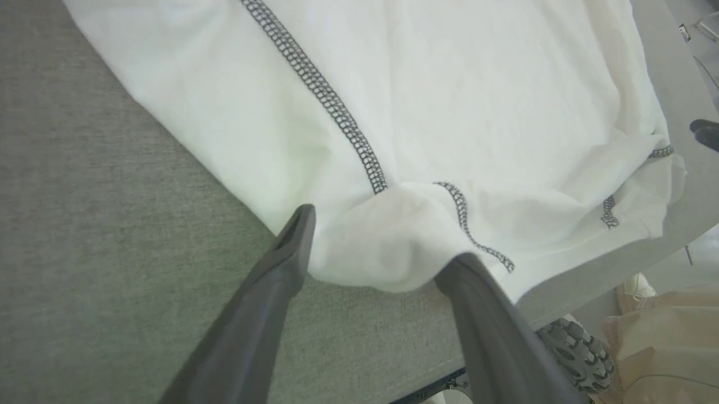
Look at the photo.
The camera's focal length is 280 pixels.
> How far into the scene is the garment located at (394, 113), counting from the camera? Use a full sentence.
The distance from the camera to the garment located at (394, 113) comes out to 14.7 cm.
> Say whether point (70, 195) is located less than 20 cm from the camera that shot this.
Yes
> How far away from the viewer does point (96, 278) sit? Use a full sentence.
In camera coordinates, point (96, 278) has a depth of 9.4 cm.
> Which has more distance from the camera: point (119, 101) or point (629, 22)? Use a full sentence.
Of point (629, 22) and point (119, 101), the more distant from the viewpoint is point (629, 22).
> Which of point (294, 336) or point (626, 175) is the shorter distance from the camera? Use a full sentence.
For point (294, 336) versus point (626, 175), closer to the camera is point (294, 336).
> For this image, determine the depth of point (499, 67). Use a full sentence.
The camera is separated from point (499, 67) by 17.6 cm.
